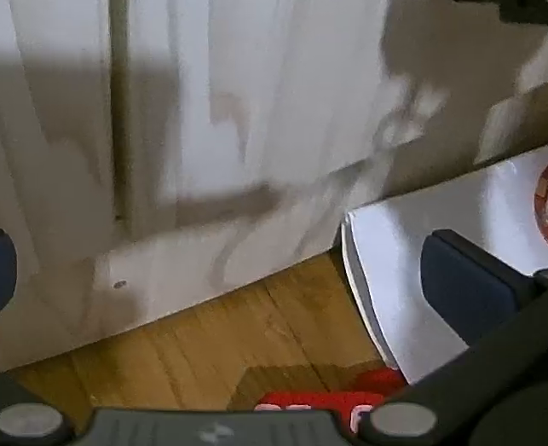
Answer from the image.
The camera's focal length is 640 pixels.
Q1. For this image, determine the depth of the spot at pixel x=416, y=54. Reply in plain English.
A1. The camera is separated from the spot at pixel x=416, y=54 by 28.5 cm.

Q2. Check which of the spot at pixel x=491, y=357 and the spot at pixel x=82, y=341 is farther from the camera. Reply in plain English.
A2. Of the spot at pixel x=491, y=357 and the spot at pixel x=82, y=341, the one farther from the camera is the spot at pixel x=82, y=341.

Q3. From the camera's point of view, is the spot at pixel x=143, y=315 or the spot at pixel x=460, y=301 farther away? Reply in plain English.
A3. Between the spot at pixel x=143, y=315 and the spot at pixel x=460, y=301, the one that lies farther from the camera is the spot at pixel x=143, y=315.

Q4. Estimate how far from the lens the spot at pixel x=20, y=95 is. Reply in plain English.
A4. The z-distance from the camera to the spot at pixel x=20, y=95 is 19.1 cm.

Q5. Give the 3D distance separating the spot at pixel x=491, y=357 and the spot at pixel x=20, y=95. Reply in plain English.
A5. The vector from the spot at pixel x=491, y=357 to the spot at pixel x=20, y=95 has a length of 16.7 cm.

